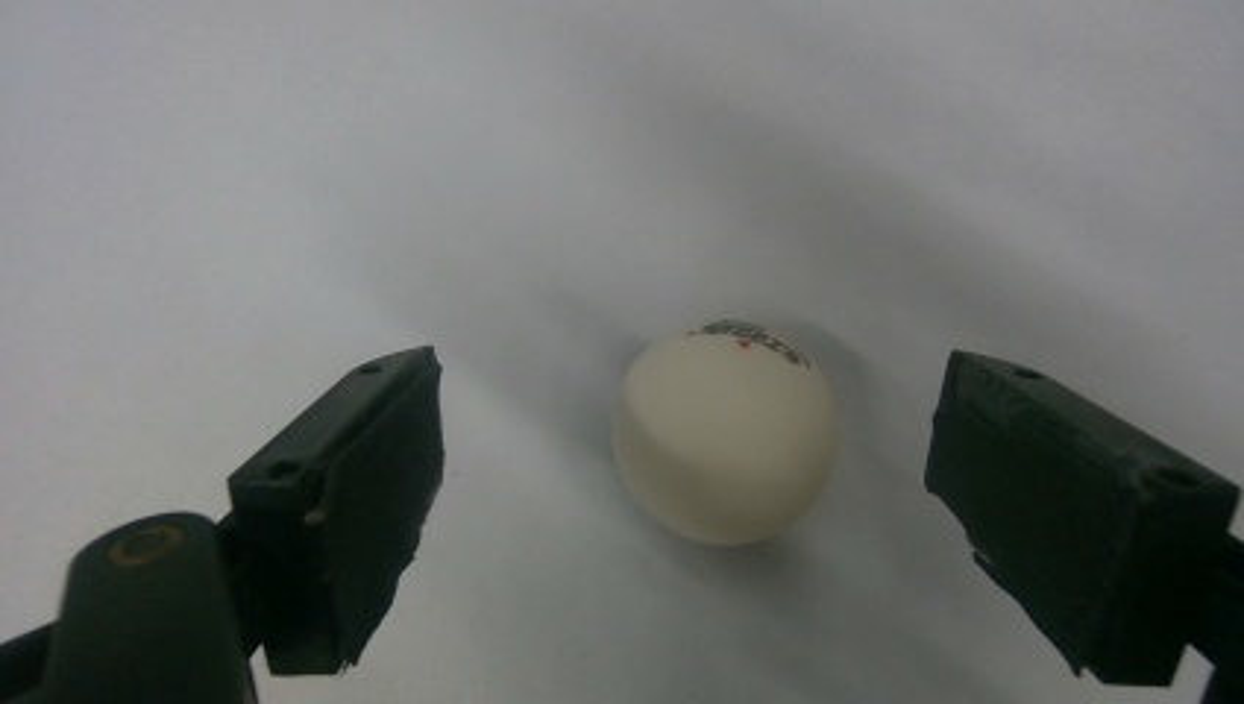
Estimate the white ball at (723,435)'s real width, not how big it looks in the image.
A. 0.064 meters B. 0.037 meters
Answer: B
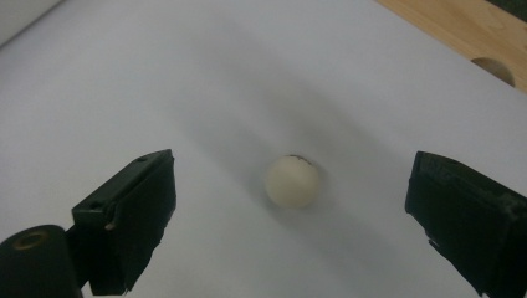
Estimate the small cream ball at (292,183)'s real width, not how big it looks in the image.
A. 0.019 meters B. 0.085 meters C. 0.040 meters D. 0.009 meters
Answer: C
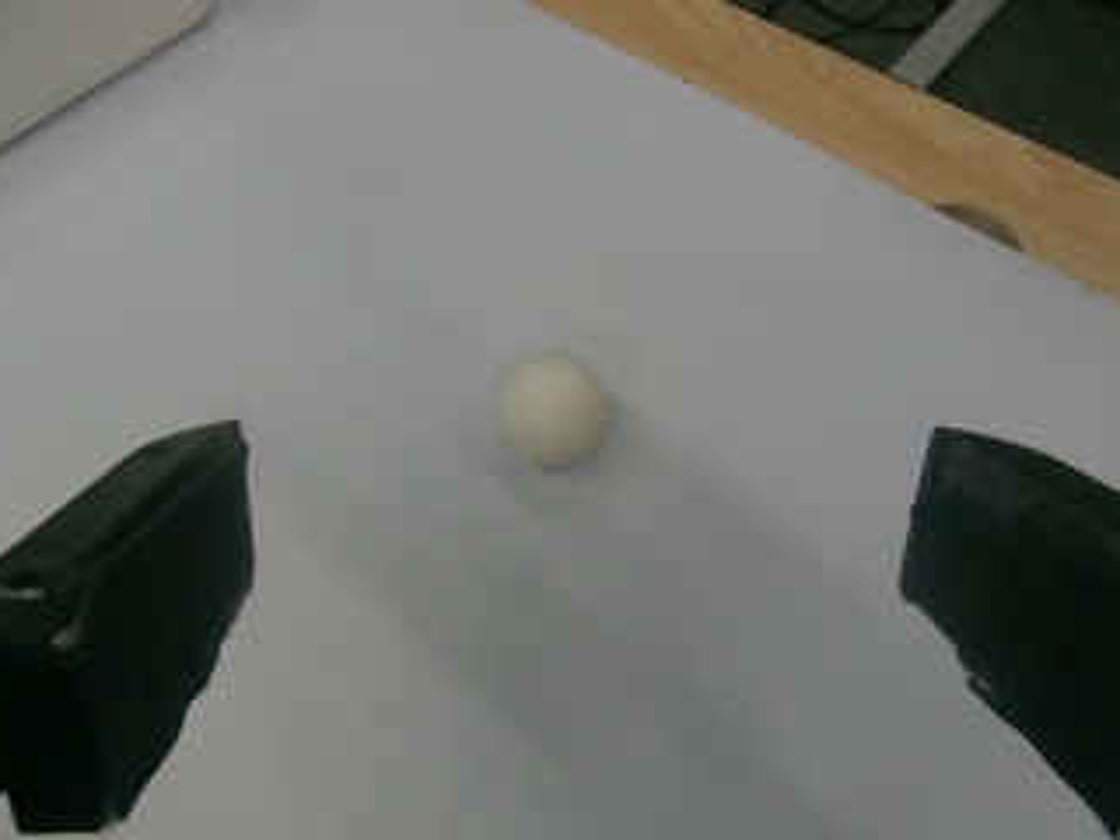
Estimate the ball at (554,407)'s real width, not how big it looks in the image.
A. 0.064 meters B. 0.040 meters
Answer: B
